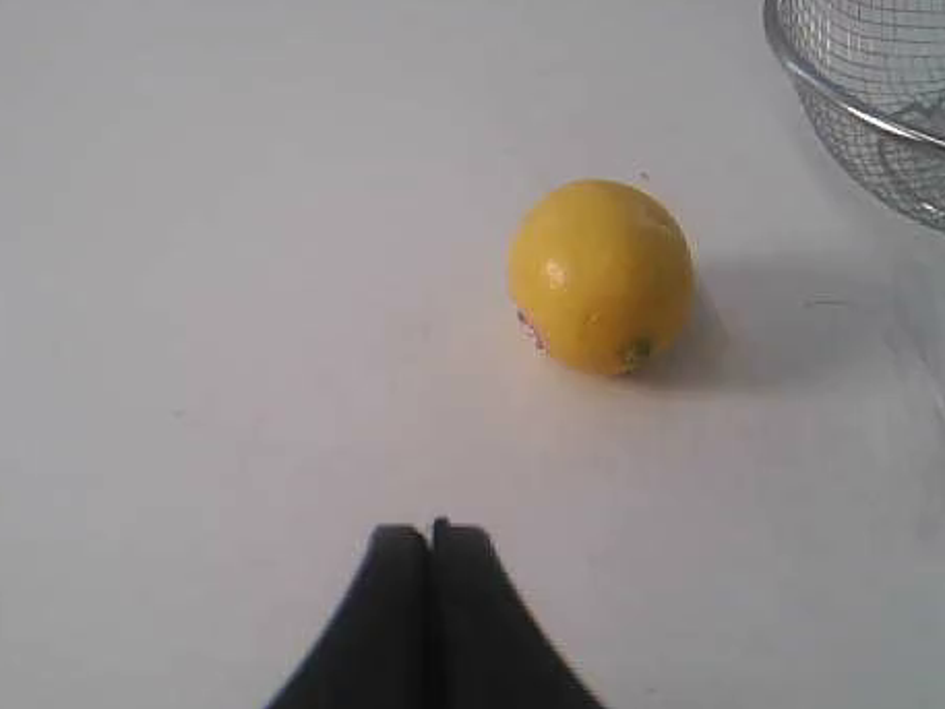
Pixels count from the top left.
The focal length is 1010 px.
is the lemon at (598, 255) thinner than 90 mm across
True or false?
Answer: True.
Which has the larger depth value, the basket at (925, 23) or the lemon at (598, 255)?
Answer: The basket.
